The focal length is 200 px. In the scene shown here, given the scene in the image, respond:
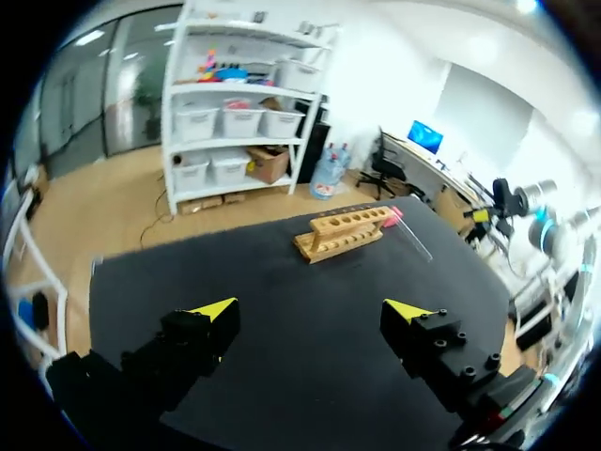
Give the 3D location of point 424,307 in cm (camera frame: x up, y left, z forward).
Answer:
(-17.9, -26.5, 37.3)

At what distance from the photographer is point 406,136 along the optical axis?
2653 millimetres

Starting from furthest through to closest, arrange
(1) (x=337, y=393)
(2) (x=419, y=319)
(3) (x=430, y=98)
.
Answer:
1. (3) (x=430, y=98)
2. (1) (x=337, y=393)
3. (2) (x=419, y=319)

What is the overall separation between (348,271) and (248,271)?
20.4 cm

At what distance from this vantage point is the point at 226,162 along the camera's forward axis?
1367mm

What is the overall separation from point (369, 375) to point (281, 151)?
5.589ft

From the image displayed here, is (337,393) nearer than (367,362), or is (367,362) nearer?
(337,393)

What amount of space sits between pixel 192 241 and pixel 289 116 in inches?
52.74

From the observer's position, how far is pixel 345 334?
29.5 centimetres

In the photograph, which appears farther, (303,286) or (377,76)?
(377,76)

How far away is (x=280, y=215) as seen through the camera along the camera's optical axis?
169.0 cm

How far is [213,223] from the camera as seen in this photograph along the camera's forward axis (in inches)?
56.23

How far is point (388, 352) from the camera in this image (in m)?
0.279

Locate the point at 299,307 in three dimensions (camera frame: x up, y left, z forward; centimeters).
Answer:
(-13.1, 1.8, 31.3)

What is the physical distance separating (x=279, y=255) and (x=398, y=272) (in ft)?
0.944

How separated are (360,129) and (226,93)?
1847mm

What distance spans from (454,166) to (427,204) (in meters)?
0.714

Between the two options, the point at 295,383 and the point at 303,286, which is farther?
the point at 303,286

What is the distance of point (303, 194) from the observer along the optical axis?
6.684ft

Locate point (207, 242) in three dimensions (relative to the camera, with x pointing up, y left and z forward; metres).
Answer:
(-0.026, 0.203, 0.355)

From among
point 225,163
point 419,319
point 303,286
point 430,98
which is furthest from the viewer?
point 430,98

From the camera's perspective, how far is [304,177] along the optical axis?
6.961ft

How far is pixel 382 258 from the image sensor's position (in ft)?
1.518
